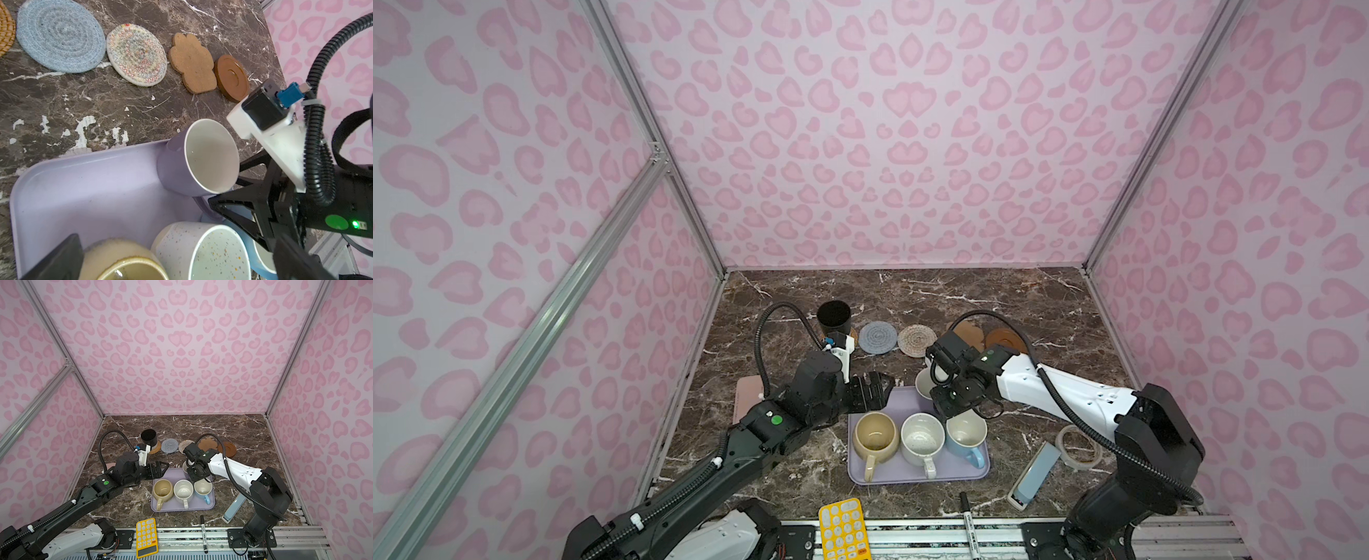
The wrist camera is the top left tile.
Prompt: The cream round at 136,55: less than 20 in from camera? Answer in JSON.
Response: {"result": true}

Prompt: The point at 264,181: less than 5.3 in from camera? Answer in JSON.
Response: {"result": false}

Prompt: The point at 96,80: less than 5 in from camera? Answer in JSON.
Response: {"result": false}

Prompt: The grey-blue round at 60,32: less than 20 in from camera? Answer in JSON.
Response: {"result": true}

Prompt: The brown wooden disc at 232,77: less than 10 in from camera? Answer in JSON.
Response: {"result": false}

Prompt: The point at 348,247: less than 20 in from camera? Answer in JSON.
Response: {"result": false}

